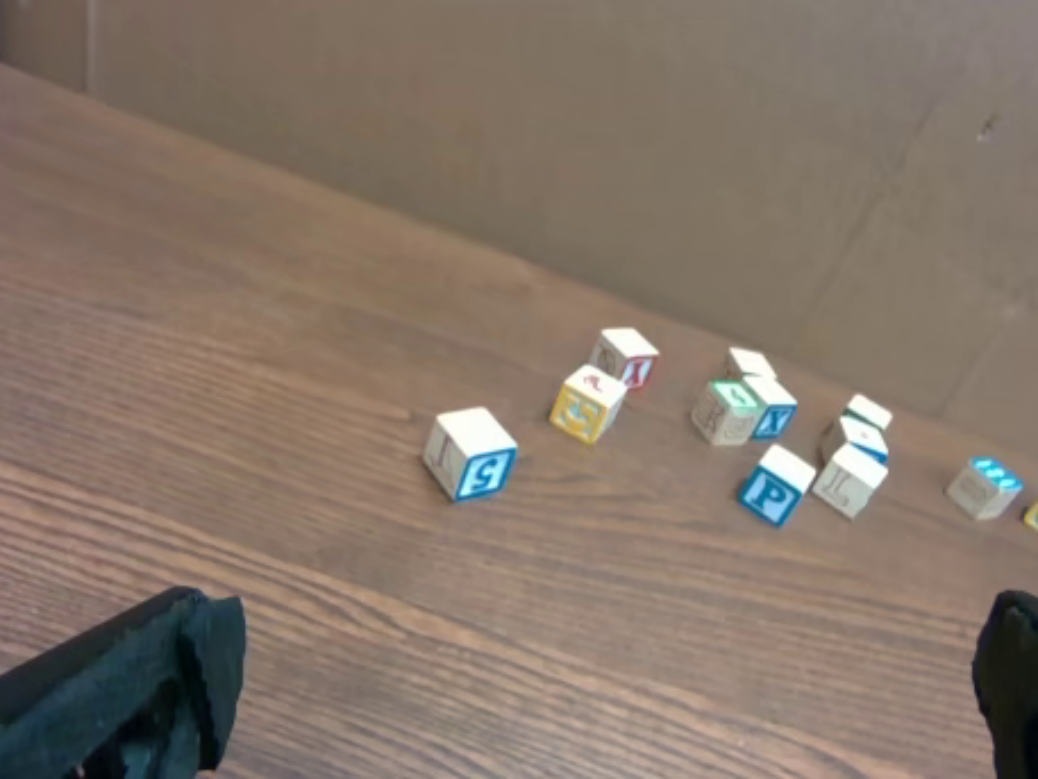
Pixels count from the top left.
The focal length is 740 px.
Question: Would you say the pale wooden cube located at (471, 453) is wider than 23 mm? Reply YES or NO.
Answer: YES.

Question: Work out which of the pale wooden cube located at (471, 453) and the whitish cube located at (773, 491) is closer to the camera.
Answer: The pale wooden cube.

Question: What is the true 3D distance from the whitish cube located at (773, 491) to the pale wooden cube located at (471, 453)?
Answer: Around 18 cm.

